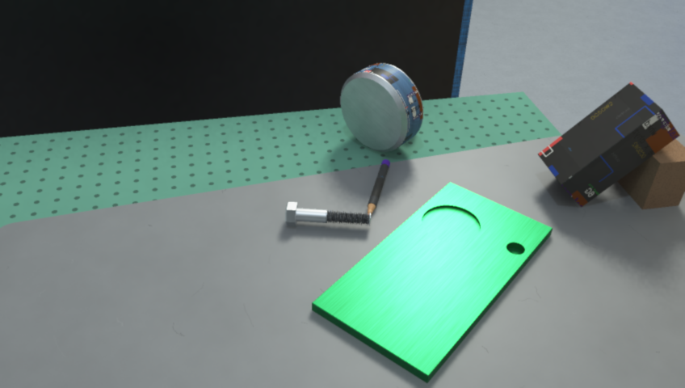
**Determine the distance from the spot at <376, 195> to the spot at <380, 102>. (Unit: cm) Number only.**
9.5

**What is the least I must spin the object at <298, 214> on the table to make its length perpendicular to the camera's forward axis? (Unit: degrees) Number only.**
4

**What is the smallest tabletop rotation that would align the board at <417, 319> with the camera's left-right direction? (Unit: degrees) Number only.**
51

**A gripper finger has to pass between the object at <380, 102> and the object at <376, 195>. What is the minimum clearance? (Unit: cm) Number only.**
1.3

